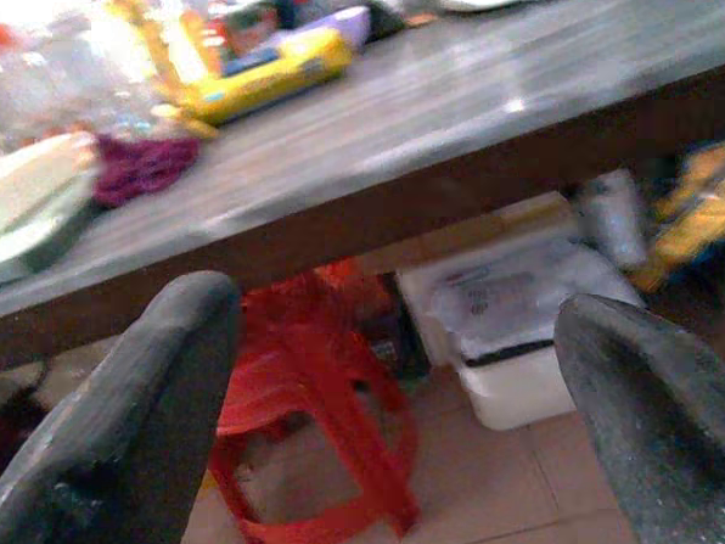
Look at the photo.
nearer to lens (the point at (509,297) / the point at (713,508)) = the point at (713,508)
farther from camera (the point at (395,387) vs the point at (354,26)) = the point at (395,387)
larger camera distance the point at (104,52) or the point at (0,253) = the point at (104,52)
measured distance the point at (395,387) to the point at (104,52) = 85.7 cm
